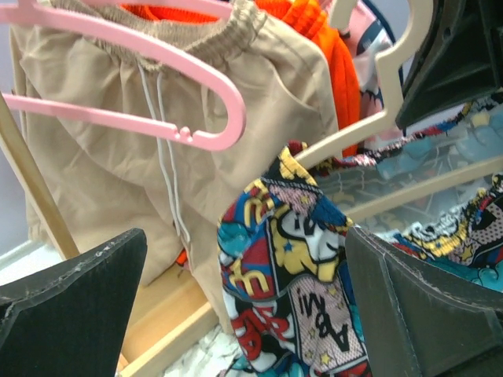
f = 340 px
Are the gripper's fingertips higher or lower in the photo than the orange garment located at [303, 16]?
lower
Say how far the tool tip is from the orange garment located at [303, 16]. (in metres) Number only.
0.333
